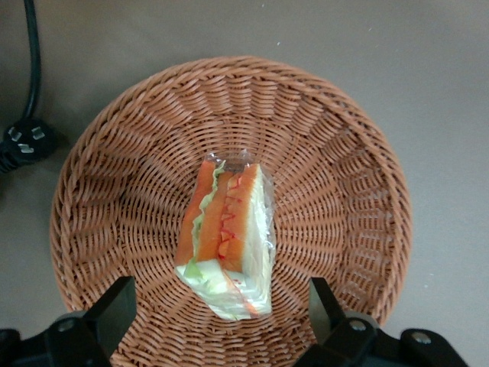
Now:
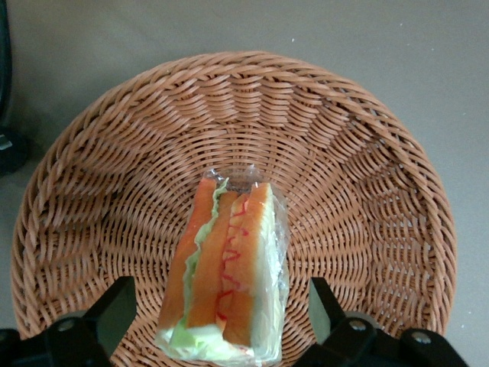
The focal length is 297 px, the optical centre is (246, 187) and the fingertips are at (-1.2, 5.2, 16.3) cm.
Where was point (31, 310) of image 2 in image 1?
[67, 268]
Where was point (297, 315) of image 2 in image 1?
[284, 276]
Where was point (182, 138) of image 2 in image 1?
[186, 127]
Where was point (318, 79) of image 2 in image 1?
[297, 78]
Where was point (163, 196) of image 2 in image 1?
[171, 176]
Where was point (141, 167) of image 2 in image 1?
[152, 153]
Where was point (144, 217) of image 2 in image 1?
[155, 195]
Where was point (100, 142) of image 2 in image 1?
[120, 132]
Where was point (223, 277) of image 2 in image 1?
[221, 231]
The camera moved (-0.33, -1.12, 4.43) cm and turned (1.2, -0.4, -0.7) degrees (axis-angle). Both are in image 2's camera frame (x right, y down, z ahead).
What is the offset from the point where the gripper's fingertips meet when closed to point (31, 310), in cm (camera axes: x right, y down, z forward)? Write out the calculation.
Same point in image 1: (67, 268)
Lens distortion: small
Corrected for the turn = (67, 268) rotated by (-1.2, 0.4, 0.7) degrees = (68, 272)
Disparity in y = 272 - 310 = -38 px
Pixels from centre = 272 - 187 = 85 px
Depth = (focal length · move down - pixels from centre · move ahead) / disparity = (297 · (-1.12) - 85 · 4.43) / (-38) = (-332.64 - 376.55) / (-38) = -709.19 / (-38) = 18.7 cm
Right of the camera = (x - centre x) · depth / focal length = (31 - 246) · 18.7 / 297 = -13.5 cm
Down from the camera = (y - centre y) · depth / focal length = (310 - 187) · 18.7 / 297 = 7.7 cm
Offset = (right, down, depth) - fingertips = (-13.5, 7.7, 18.7) - (-1.2, 5.2, 16.3) = (-12.3, 2.5, 2.4) cm
Between the fingers? no
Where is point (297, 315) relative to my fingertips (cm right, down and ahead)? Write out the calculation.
Same point in image 1: (284, 276)
Lens distortion: small
Corrected for the turn = (284, 276) rotated by (-1.2, 0.4, 0.7) degrees = (285, 283)
Disparity in y = 283 - 315 = -32 px
Pixels from centre = 283 - 187 = 96 px
Depth = (focal length · move down - pixels from centre · move ahead) / disparity = (297 · (-1.12) - 96 · 4.43) / (-32) = (-332.64 - 425.28) / (-32) = -757.92 / (-32) = 23.7 cm
Right of the camera = (x - centre x) · depth / focal length = (297 - 246) · 23.7 / 297 = 4.1 cm
Down from the camera = (y - centre y) · depth / focal length = (315 - 187) · 23.7 / 297 = 10.2 cm
Offset = (right, down, depth) - fingertips = (4.1, 10.2, 23.7) - (-1.2, 5.2, 16.3) = (5.3, 5.0, 7.4) cm
Between the fingers? no
